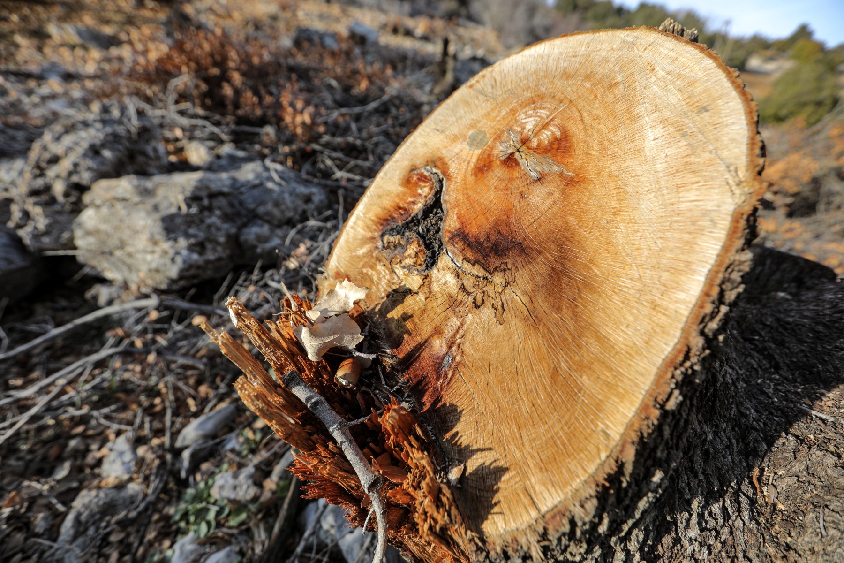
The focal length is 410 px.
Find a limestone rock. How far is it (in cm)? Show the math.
Location: (190, 223)
Edge pixels: (76, 243), (327, 200)
Size in pixels = sqrt((327 - 76)^2 + (243 - 200)^2) = 255 px
True size ≈ 38.9 cm
Depth = focal length * true size / size in pixels = 410 * 38.9 / 255 = 62.5 cm
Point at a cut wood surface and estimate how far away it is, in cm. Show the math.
Location: (558, 260)
Edge pixels: (461, 509), (655, 32)
Size in pixels = sqrt((655 - 461)^2 + (509 - 32)^2) = 515 px
True size ≈ 36.1 cm
Depth = focal length * true size / size in pixels = 410 * 36.1 / 515 = 28.7 cm
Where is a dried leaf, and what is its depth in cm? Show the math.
Location: (329, 335)
Edge pixels: (299, 342), (359, 328)
Size in pixels = sqrt((359 - 299)^2 + (342 - 328)^2) = 62 px
True size ≈ 4.9 cm
Depth = focal length * true size / size in pixels = 410 * 4.9 / 62 = 32.4 cm
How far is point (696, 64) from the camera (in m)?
0.271
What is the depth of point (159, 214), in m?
0.586
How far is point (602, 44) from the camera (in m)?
0.307
